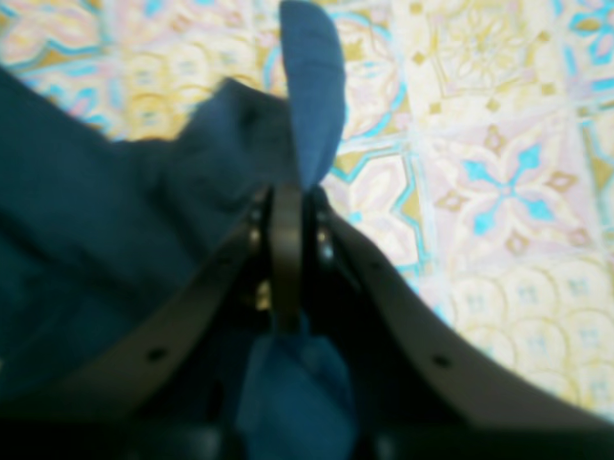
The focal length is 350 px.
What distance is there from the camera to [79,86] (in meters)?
0.211

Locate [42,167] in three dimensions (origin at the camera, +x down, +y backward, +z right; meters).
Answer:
(-0.034, -0.184, -0.143)

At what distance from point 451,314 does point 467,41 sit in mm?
159

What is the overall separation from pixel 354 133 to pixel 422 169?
44mm

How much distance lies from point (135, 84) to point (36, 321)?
0.146 m

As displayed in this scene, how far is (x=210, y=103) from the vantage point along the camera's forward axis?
0.666 feet

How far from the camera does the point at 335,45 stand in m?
0.209

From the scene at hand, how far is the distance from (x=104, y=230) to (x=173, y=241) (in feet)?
0.120

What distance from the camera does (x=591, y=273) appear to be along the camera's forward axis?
19.6cm

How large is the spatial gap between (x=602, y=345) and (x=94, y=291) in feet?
0.893

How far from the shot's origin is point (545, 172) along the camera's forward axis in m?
0.202

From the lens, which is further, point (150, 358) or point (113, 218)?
point (113, 218)

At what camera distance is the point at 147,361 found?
0.177ft

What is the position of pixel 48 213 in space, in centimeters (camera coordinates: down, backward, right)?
(-0.9, -18.0, -13.7)

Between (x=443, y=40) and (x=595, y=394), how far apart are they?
0.214 metres

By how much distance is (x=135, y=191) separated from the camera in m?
0.185

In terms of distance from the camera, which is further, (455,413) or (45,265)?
(45,265)

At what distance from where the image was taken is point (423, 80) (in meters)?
0.208

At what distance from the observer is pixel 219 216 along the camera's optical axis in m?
0.180

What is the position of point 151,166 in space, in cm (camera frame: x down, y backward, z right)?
(-3.4, -18.5, -8.3)
